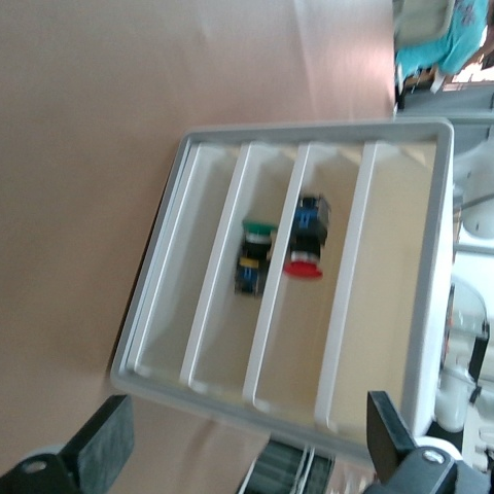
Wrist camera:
Can the camera see the green-capped button right now? (Y/N)

Y

